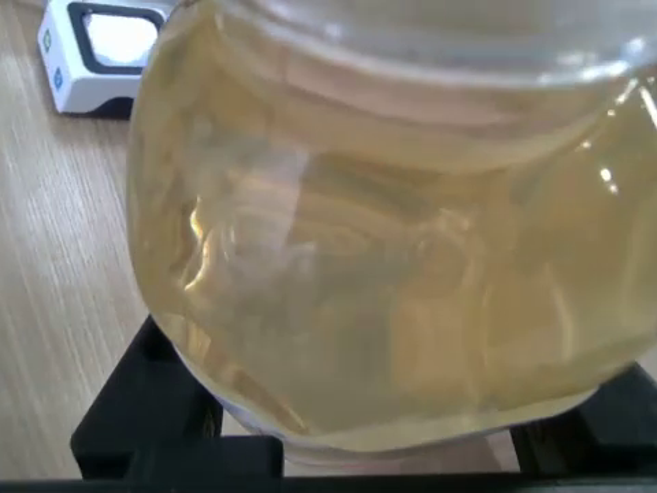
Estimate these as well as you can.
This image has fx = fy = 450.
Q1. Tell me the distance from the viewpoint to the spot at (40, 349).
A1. around 327 mm

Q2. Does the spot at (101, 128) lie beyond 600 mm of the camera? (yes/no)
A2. no

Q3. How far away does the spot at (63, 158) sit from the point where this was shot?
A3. around 403 mm

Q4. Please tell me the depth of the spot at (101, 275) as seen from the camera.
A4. around 379 mm

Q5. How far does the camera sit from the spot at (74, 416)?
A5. around 323 mm

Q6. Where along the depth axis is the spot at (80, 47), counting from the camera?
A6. around 395 mm

